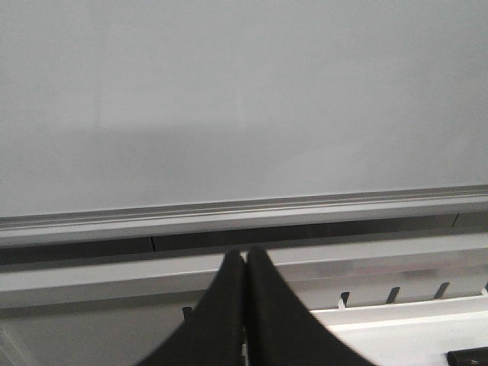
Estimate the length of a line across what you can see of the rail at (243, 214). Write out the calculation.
Physical size ≈ 1.8 cm
Edges: (242, 201), (244, 228)
Size in pixels = √((244 − 242)² + (228 − 201)²) = 27 px
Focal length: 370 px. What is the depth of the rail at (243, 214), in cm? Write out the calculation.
Distance from the camera = focal length × physical size / size in pixels = 370 × 1.8 / 27 = 24.7 cm
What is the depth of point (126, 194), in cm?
25.7
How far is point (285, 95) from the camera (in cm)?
23.1
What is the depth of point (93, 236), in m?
0.23
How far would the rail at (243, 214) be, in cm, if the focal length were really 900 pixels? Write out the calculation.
Distance from the camera = focal length × physical size / size in pixels = 900 × 1.8 / 27 = 60.0 cm
